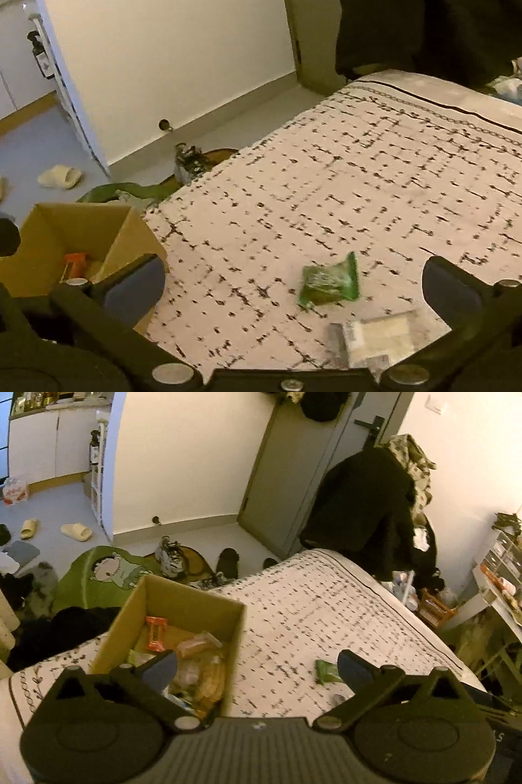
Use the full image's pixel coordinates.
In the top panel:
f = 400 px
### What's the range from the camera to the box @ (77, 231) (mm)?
I'd estimate 405 mm.

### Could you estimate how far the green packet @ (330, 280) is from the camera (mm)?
That's 345 mm.

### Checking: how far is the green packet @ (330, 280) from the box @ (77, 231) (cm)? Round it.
roughly 28 cm

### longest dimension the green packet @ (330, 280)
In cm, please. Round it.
I'd put the green packet @ (330, 280) at 5 cm.

